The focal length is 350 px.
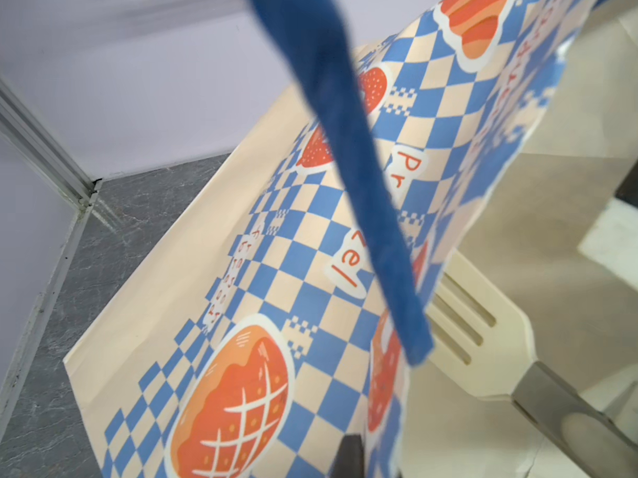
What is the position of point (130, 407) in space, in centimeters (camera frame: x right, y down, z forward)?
(-9.1, 7.7, 18.1)

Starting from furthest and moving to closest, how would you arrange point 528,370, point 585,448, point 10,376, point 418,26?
point 10,376 > point 418,26 > point 528,370 > point 585,448

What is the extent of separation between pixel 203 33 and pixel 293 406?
0.517 m

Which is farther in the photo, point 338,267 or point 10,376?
point 10,376

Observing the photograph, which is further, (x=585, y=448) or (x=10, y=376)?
(x=10, y=376)

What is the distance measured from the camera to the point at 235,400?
0.445ft

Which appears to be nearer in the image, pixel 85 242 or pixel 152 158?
pixel 85 242

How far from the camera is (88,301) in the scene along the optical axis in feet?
1.544

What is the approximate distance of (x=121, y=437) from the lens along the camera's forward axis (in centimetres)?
17.4

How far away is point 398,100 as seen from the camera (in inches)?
6.08

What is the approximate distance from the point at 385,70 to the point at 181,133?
51.2cm

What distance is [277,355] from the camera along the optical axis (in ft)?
0.441

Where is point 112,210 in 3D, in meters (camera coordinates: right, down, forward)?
(-0.304, -0.039, 0.570)

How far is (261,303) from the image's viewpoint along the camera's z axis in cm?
15.1

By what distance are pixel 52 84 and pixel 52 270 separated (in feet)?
0.813

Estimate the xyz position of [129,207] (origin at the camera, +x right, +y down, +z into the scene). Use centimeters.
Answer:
(-27.9, -4.3, 56.7)

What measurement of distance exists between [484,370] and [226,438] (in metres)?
0.108

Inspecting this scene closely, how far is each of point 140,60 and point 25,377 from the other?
15.57 inches

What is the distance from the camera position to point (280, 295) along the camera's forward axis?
5.80 inches

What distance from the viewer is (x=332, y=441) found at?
0.108 meters

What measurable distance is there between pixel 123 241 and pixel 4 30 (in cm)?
27.1

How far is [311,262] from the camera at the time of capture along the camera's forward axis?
0.145 m

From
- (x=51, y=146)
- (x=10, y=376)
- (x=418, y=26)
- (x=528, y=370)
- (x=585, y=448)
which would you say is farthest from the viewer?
(x=51, y=146)
